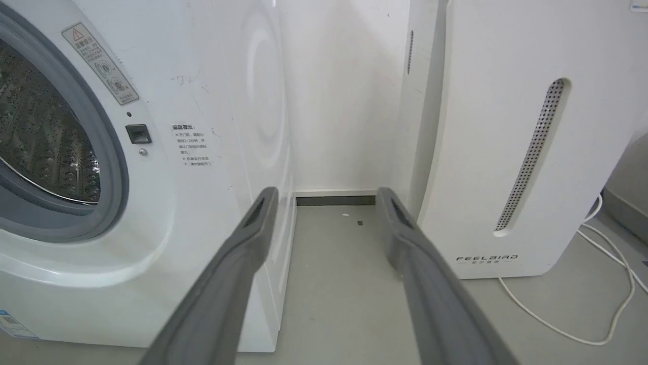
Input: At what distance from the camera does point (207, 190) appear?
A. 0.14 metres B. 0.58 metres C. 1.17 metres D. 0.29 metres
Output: D
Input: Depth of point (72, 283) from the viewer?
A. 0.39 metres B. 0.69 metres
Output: A
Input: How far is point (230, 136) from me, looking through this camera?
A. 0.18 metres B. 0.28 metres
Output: B
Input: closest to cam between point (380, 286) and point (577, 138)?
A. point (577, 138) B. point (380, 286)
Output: A
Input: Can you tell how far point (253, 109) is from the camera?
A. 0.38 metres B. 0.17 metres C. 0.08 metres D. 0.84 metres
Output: A
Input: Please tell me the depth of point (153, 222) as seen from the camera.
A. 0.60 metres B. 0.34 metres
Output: B
